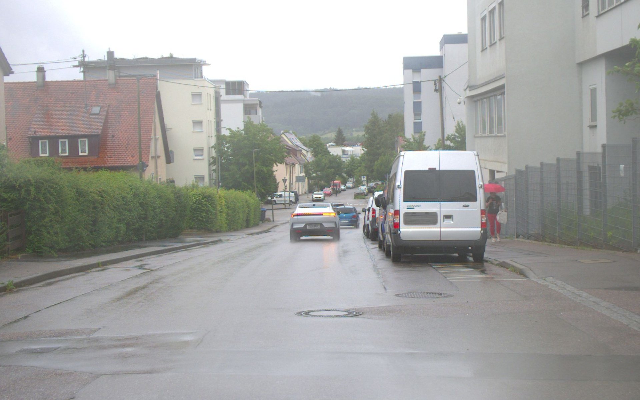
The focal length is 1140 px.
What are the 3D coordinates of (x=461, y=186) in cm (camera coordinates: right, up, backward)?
(290, 20, -2305)

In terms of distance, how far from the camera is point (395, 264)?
2275 centimetres

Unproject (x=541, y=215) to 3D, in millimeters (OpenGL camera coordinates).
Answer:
(6465, -548, -33072)

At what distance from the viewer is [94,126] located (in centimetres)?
6731

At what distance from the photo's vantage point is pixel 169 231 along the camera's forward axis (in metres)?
45.6

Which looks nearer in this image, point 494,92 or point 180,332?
point 180,332

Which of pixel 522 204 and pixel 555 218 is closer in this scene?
pixel 555 218

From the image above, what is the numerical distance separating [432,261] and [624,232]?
3.96 meters

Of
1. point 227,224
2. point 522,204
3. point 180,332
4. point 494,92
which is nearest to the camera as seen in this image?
point 180,332

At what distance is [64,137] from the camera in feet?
220

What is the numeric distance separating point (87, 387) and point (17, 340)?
138 inches

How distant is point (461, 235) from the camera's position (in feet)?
75.6

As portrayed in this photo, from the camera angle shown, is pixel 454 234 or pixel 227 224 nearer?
pixel 454 234

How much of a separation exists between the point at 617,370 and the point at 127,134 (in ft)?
198

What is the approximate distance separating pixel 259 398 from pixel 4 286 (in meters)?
11.5

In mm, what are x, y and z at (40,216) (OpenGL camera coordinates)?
(-6838, -506, -28147)

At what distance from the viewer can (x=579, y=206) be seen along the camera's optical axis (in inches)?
1082

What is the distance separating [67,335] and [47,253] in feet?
53.6

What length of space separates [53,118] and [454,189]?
161 feet

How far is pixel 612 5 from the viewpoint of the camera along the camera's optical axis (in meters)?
39.5

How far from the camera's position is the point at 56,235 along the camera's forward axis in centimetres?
2818

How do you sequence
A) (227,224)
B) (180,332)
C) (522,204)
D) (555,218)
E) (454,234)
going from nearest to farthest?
(180,332) < (454,234) < (555,218) < (522,204) < (227,224)

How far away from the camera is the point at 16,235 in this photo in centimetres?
2507
